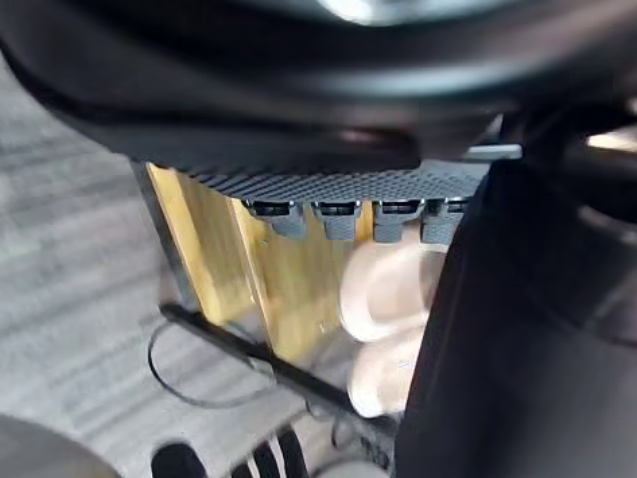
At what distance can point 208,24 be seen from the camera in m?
0.041

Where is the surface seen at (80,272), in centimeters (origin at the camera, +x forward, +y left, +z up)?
(66.2, 36.0, -5.5)

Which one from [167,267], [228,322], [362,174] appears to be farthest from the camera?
[167,267]

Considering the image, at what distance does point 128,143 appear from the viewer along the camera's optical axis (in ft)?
0.198

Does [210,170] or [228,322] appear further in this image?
[228,322]

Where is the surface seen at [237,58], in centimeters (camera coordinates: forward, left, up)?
(4.3, 0.8, 1.8)

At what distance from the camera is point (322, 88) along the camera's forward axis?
4.4 centimetres

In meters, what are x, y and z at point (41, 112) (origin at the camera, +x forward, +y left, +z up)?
(0.591, 0.356, 0.161)

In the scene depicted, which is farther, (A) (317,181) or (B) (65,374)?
(B) (65,374)

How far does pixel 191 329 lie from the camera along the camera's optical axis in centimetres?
66.3

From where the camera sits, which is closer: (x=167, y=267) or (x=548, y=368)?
(x=548, y=368)

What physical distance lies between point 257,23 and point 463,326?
0.041 metres

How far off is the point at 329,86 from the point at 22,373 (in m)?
0.762

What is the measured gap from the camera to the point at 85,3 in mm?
42

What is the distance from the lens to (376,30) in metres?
0.040

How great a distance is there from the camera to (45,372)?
65.4 centimetres

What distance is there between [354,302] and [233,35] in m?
0.294

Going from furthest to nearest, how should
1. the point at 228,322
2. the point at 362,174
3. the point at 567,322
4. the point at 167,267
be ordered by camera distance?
the point at 167,267
the point at 228,322
the point at 362,174
the point at 567,322

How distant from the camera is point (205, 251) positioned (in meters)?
0.650

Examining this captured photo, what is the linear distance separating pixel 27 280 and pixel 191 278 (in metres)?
0.213

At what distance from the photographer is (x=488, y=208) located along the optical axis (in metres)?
0.050

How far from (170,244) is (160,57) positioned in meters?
0.747

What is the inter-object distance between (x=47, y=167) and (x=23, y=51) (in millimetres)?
652
